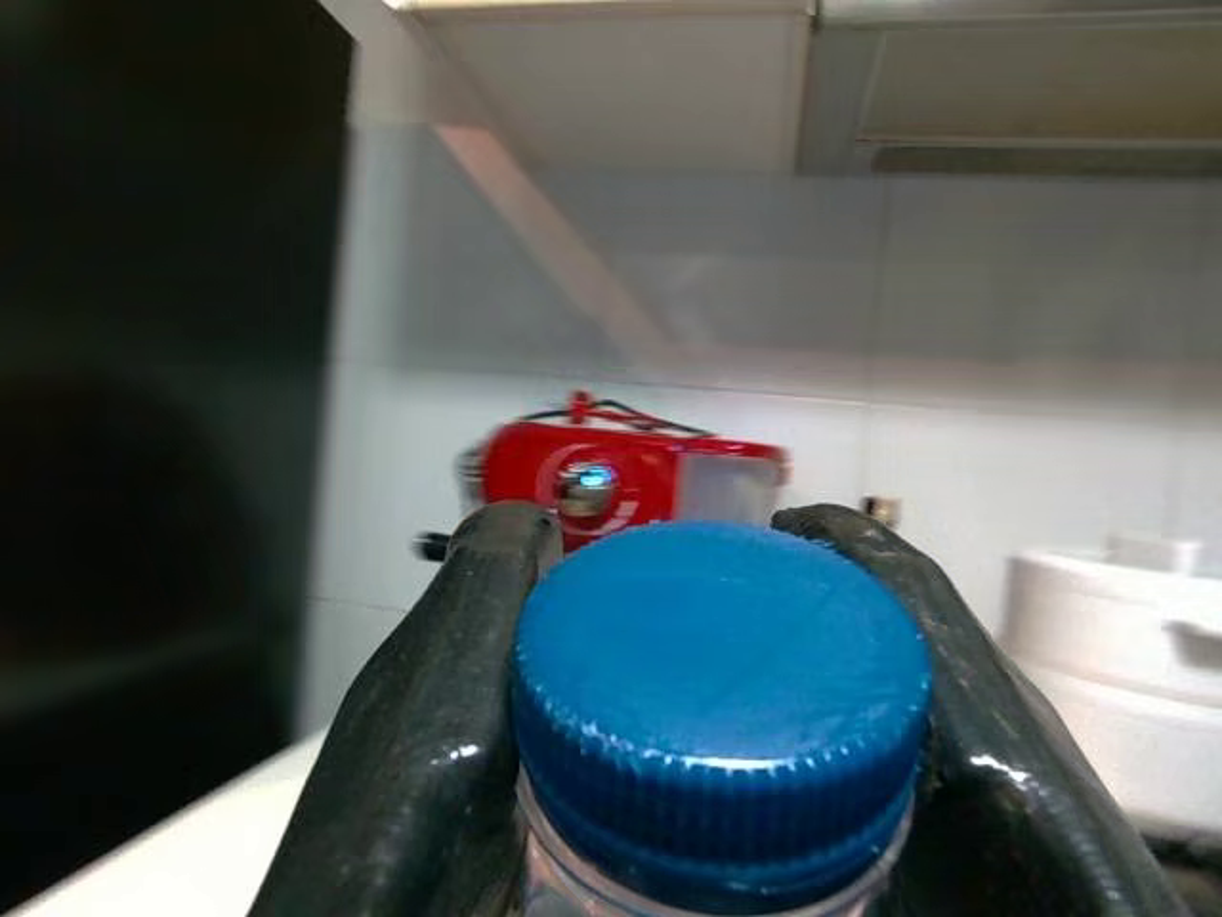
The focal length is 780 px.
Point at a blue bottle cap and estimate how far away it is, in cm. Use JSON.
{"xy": [722, 682], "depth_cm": 5.7}
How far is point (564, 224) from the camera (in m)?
0.863
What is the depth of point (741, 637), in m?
0.060
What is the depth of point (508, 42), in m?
0.607
